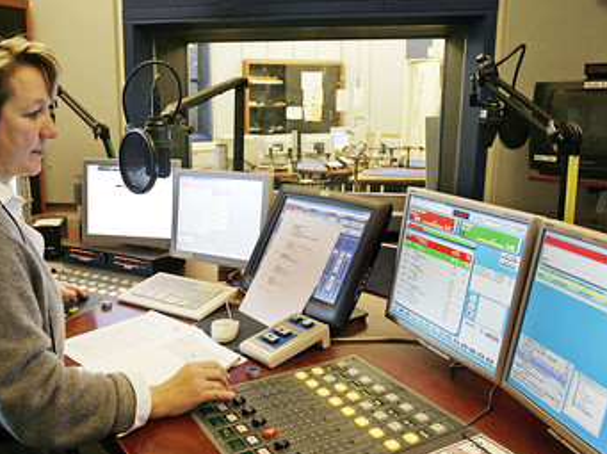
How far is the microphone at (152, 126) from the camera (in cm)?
155.9
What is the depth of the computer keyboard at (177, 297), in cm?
165.0
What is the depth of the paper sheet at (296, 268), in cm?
146.5
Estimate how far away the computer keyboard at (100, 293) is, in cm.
187.9
